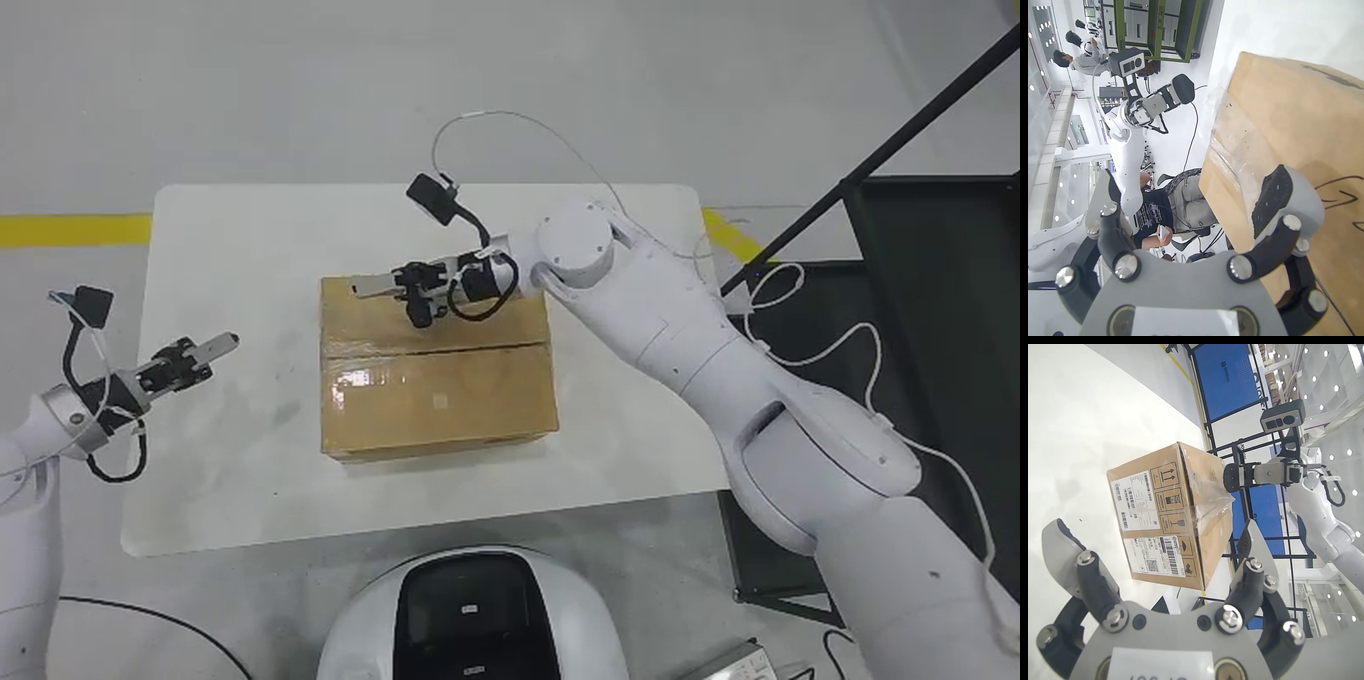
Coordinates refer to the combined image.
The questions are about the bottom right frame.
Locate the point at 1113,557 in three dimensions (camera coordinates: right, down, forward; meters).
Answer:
(-0.156, 0.087, 0.268)

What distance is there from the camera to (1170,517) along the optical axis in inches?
9.64

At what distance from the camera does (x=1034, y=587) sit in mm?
152

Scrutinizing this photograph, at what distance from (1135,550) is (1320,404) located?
5.580m

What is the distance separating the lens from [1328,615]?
3874 millimetres

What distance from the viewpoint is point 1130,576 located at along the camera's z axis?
29.7cm

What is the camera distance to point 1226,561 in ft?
10.660

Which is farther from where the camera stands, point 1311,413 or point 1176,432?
point 1311,413

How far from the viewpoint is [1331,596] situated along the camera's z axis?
405.2 cm

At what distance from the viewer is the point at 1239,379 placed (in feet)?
9.113

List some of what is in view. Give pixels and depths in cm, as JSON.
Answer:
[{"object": "box", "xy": [1169, 509], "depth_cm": 24.3}]

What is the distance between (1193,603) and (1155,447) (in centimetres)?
195.6

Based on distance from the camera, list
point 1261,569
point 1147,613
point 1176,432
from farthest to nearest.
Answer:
1. point 1176,432
2. point 1261,569
3. point 1147,613

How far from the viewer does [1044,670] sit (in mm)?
140

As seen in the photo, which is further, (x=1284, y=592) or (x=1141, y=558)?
(x=1284, y=592)

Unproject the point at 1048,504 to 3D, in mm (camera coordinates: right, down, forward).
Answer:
(-207, -12, 181)

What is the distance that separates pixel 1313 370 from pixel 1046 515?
5865 mm

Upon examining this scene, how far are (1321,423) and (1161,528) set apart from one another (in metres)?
5.567
